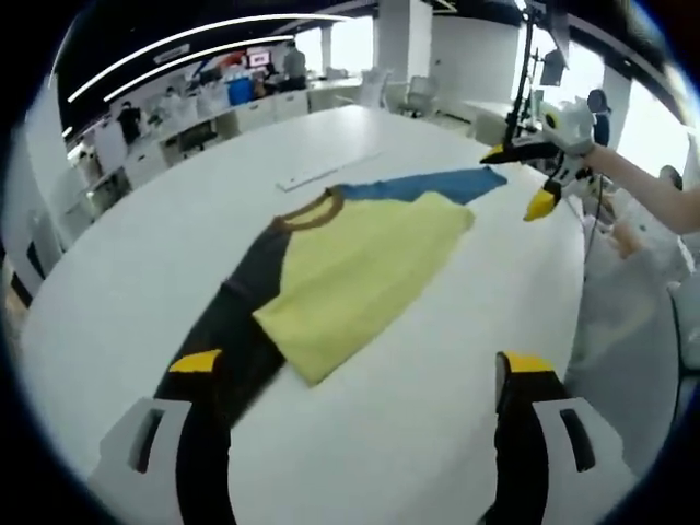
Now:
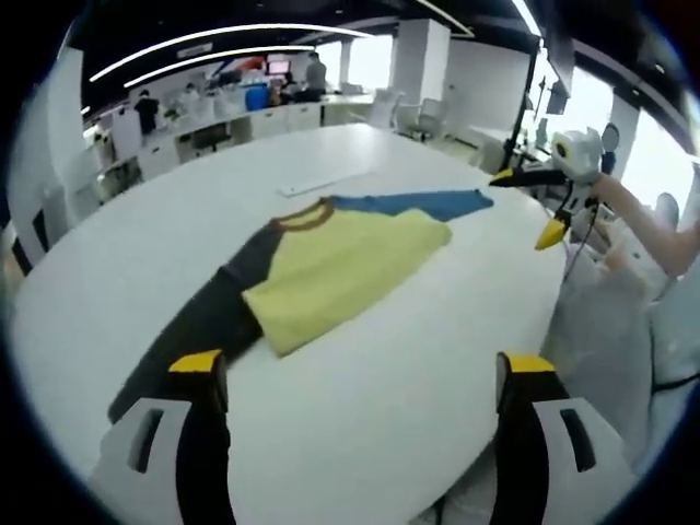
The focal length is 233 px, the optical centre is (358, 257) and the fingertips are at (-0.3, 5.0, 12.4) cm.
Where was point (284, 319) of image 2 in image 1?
[307, 338]
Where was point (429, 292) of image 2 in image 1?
[459, 287]
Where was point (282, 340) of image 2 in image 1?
[309, 365]
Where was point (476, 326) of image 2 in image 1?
[512, 322]
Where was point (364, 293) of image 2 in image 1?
[394, 297]
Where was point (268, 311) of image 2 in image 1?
[286, 331]
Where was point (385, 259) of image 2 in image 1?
[410, 254]
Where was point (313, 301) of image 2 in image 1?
[337, 312]
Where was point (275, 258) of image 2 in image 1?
[285, 264]
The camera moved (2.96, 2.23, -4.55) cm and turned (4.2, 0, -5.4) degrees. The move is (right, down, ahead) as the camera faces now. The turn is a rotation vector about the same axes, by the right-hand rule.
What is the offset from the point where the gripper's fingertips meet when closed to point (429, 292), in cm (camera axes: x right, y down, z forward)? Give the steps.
Match in image 1: (459, 287)
Lens distortion: too large to triangulate
Depth by eye ≈ 32.7 cm
Right of the camera ≈ 10.3 cm
Down from the camera ≈ 5.2 cm
Offset = (right, down, depth) − fingertips = (10.3, 5.2, 32.7) − (-0.3, 5.0, 12.4) = (10.6, 0.2, 20.3) cm
Would closing now pinch that exact spot? no
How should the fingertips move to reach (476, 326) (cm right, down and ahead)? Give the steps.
Match in image 1: (512, 322)
Lens distortion: too large to triangulate
Depth by eye ≈ 28.6 cm
Right of the camera ≈ 16.5 cm
Down from the camera ≈ 9.7 cm
Offset = (right, down, depth) − fingertips = (16.5, 9.7, 28.6) − (-0.3, 5.0, 12.4) = (16.8, 4.7, 16.2) cm
Would closing now pinch that exact spot? no
